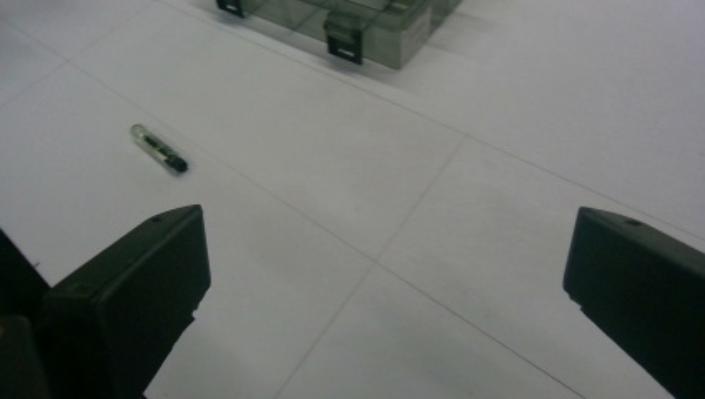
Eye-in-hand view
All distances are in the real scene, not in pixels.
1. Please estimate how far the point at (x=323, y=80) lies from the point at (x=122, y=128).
around 14.2 cm
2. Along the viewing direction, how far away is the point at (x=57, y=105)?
around 26.6 cm
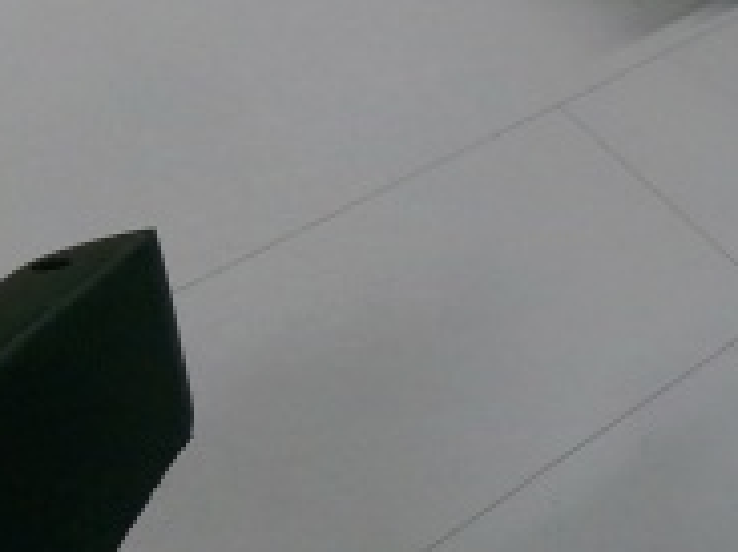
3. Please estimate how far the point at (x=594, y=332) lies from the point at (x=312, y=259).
around 7.4 cm
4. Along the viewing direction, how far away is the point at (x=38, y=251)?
around 24.1 cm
